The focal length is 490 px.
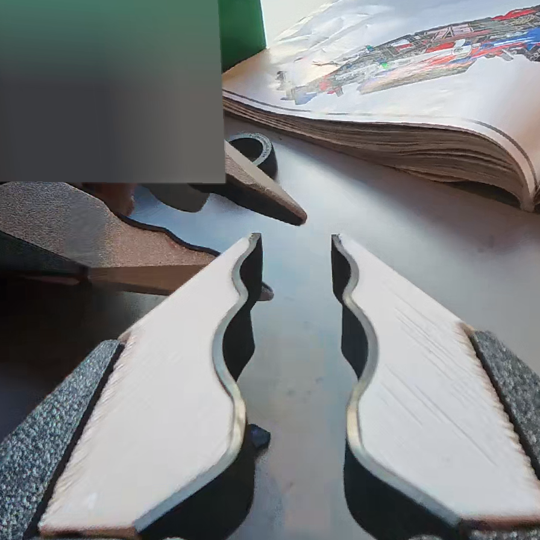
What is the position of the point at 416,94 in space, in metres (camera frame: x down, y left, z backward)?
(-0.098, -0.084, -0.271)

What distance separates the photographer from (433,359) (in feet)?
0.288

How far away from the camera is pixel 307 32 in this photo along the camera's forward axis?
407 millimetres

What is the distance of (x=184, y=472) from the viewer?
2.72 inches

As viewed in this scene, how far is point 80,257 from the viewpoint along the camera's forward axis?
0.167 meters

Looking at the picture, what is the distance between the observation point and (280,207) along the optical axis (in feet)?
0.603

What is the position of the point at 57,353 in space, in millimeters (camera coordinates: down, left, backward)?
(41, 102, -243)

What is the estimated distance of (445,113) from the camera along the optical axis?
24.4cm

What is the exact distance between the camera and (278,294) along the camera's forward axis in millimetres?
235

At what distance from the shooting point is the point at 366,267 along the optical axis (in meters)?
0.117

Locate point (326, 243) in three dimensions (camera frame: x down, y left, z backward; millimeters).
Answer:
(-13, -31, -251)

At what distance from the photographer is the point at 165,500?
0.065m
